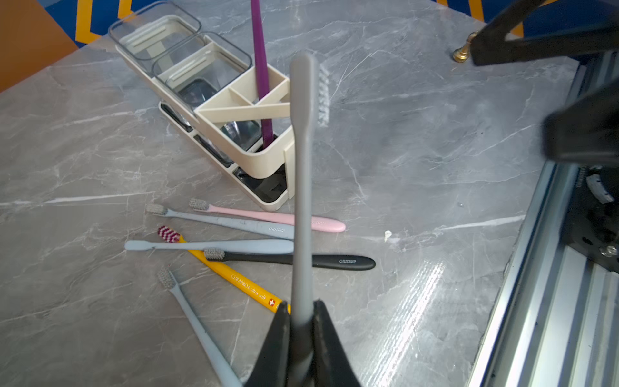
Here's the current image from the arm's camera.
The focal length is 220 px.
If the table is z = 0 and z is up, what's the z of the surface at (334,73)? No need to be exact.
0 centimetres.
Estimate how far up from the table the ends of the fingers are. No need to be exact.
14 centimetres.
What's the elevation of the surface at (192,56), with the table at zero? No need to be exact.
10 centimetres.
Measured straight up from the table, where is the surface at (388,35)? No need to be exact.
0 centimetres.
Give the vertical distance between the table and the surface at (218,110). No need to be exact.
12 centimetres.
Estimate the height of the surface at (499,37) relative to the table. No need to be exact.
18 centimetres.
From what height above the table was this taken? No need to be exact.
25 centimetres.
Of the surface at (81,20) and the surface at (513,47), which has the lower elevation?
The surface at (81,20).
